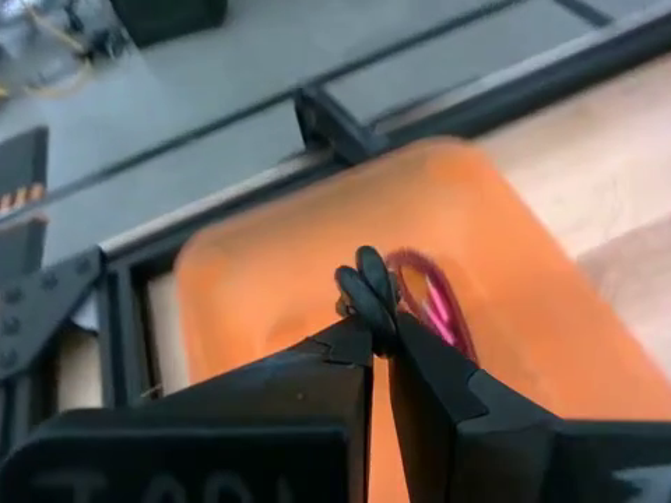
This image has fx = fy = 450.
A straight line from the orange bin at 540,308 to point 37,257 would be 184.1cm long.
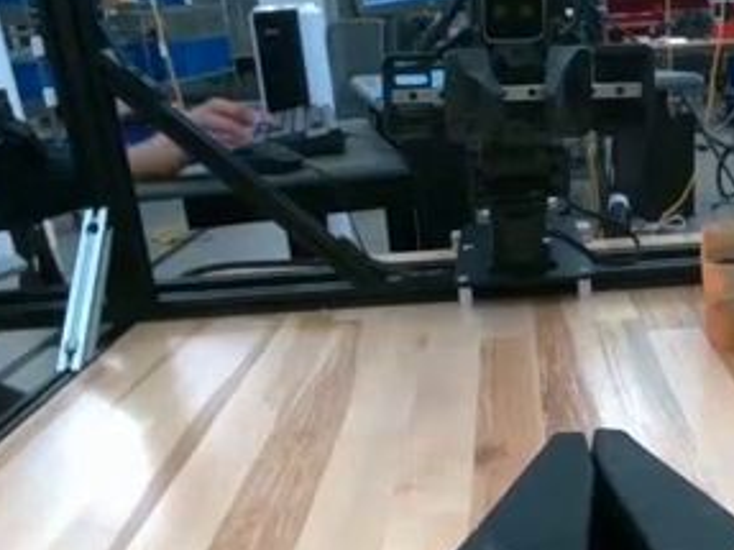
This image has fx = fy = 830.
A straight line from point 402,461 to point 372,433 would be 4.4cm long.
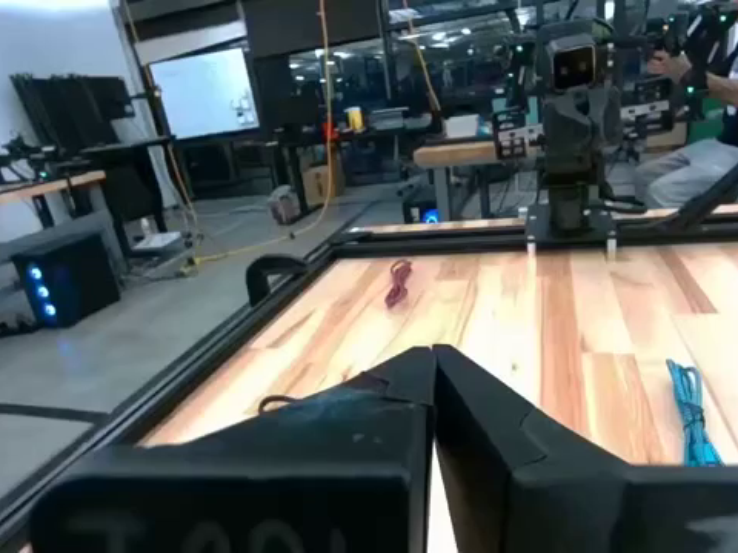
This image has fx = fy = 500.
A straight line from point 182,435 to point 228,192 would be 543.4cm long.
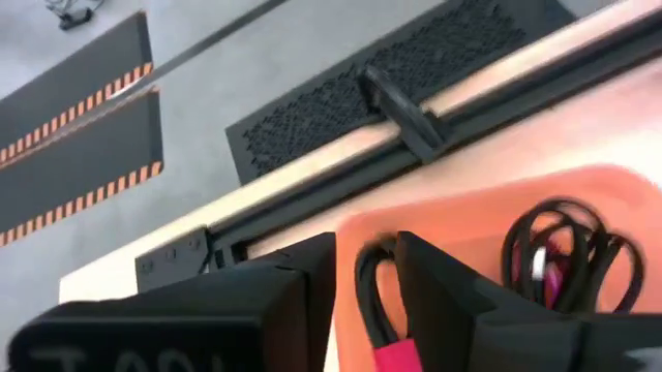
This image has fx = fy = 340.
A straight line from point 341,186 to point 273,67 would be 141.7cm long.
